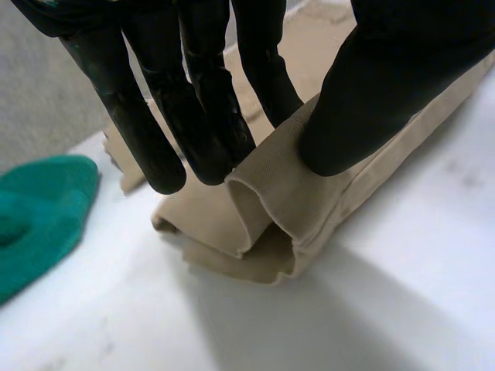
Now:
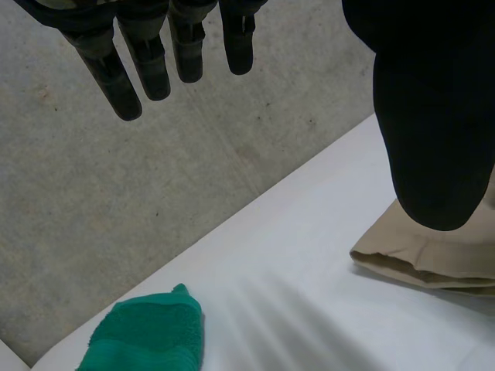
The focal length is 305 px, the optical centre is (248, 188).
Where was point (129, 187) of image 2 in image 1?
[22, 62]
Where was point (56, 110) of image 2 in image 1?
out of view
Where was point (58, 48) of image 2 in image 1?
out of view
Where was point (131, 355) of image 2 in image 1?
[30, 203]
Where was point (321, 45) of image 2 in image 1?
out of view
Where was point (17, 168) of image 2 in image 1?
out of view
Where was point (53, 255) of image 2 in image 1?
out of view
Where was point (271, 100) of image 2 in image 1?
out of view
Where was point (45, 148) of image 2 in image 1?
out of view
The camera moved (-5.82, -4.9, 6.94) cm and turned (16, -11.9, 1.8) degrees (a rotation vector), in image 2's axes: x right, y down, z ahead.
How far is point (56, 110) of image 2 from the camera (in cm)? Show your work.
In image 1: out of view, so can't triangulate
Depth ≈ 56.9 cm
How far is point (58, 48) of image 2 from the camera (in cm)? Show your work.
In image 1: out of view, so can't triangulate
Depth ≈ 56.2 cm
